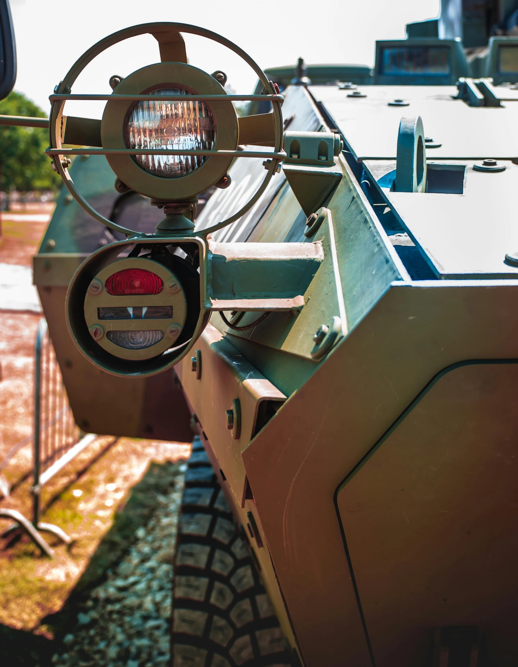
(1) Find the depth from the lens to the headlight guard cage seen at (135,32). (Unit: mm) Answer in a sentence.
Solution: In camera coordinates, the headlight guard cage seen at (135,32) has a depth of 1464 mm.
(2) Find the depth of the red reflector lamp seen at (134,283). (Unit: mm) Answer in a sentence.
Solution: In camera coordinates, the red reflector lamp seen at (134,283) has a depth of 1477 mm.
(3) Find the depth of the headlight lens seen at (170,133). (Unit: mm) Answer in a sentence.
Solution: In camera coordinates, the headlight lens seen at (170,133) has a depth of 1467 mm.
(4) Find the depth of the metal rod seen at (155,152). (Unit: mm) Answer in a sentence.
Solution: In camera coordinates, the metal rod seen at (155,152) has a depth of 1430 mm.
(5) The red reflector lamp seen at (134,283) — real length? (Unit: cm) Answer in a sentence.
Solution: In the real world, the longest dimension of the red reflector lamp seen at (134,283) is about 8.9 cm.
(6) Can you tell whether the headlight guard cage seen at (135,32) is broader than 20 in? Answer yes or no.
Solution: no
